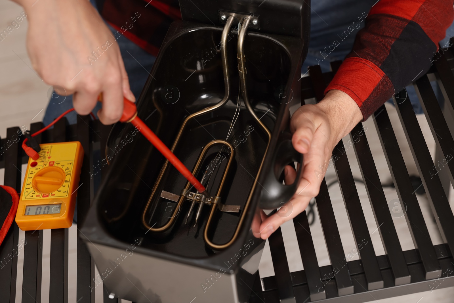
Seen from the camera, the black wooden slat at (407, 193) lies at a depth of 778 mm.
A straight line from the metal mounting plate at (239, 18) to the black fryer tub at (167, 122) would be 163 mm long.
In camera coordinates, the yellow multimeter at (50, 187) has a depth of 796 mm.
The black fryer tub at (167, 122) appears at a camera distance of 806 mm.
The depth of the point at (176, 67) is 797 mm.
